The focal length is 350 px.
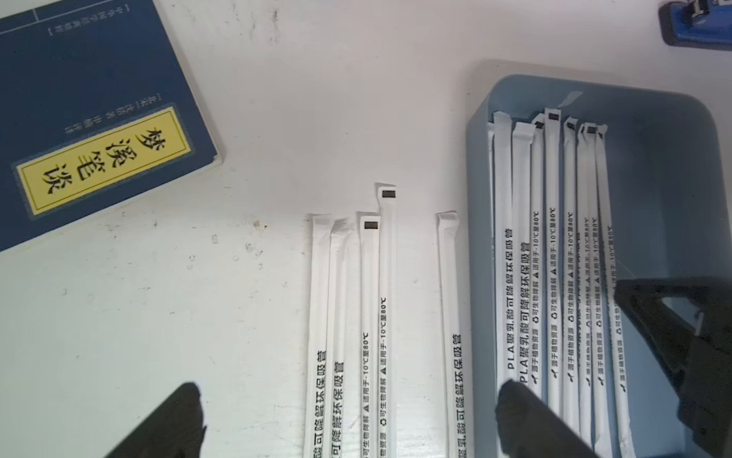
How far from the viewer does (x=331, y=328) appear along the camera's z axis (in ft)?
0.768

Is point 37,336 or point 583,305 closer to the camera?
point 37,336

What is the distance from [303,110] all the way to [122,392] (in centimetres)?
19.7

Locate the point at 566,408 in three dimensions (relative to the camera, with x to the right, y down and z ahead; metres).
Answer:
(0.140, 0.116, 0.257)

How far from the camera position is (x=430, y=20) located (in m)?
0.266

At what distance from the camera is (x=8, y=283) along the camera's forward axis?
0.662 ft

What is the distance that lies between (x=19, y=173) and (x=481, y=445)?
0.319 m

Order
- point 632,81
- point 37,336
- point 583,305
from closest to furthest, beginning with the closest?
point 37,336 < point 583,305 < point 632,81

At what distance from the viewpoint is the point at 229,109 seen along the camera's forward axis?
0.762 feet

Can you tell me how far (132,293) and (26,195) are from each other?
7.8 cm

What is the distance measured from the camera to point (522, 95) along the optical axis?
0.250 meters

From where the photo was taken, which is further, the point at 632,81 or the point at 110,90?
the point at 632,81

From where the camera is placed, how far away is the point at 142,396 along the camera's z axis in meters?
0.212

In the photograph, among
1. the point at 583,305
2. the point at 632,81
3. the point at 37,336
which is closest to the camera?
the point at 37,336

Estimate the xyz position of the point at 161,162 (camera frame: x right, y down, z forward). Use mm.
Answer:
(-127, -39, 212)

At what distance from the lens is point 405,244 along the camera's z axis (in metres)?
0.250

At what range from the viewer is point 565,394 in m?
0.258

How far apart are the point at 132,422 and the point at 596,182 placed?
35.2 cm

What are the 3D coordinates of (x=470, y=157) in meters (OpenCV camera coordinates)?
(0.076, -0.049, 0.254)

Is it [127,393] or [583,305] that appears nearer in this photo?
[127,393]

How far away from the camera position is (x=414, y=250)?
25.1 cm

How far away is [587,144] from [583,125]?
1.4 cm

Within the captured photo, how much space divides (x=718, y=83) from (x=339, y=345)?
0.397m
